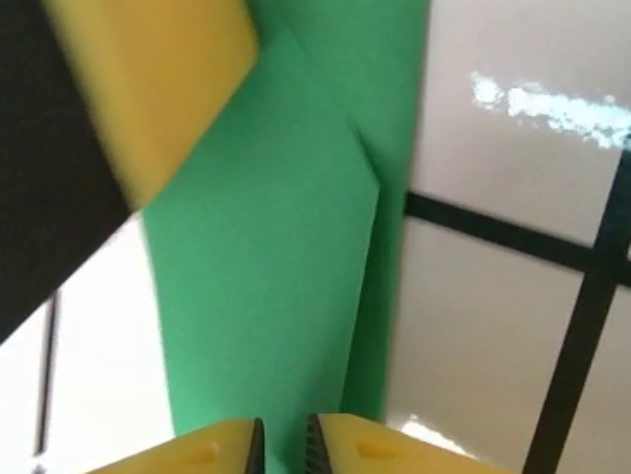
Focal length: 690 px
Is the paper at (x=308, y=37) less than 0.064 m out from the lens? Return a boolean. False
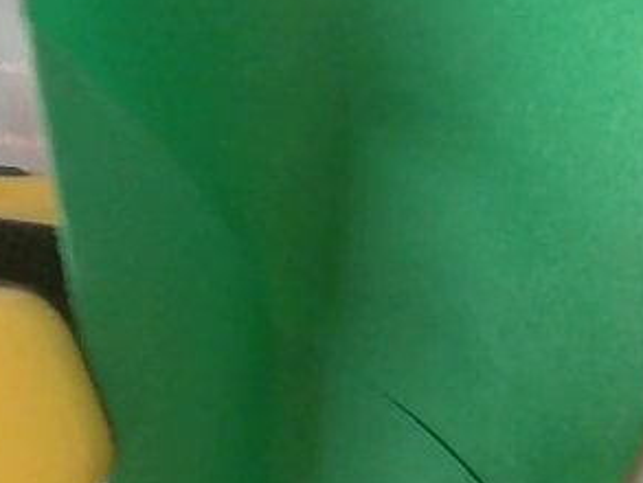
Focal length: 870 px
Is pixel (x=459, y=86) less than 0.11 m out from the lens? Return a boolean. True
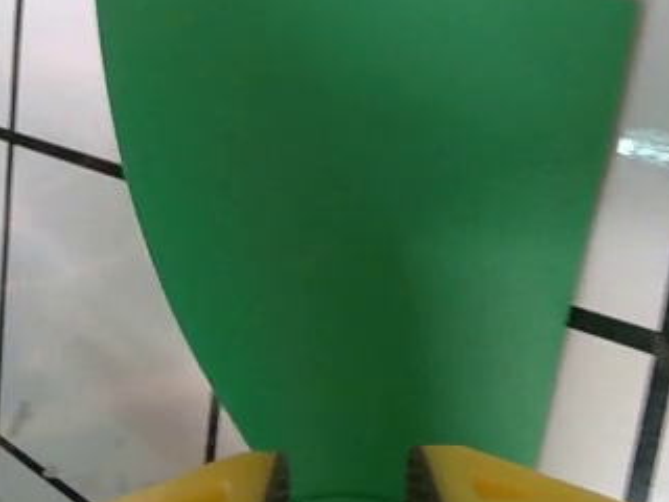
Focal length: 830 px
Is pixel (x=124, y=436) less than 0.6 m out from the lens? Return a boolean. True
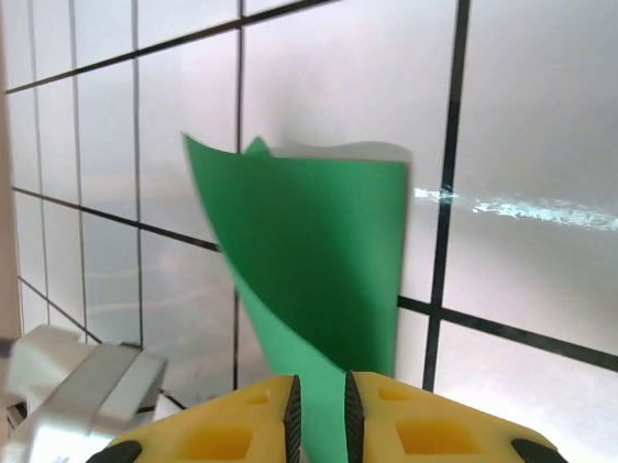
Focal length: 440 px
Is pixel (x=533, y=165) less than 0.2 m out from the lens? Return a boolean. True
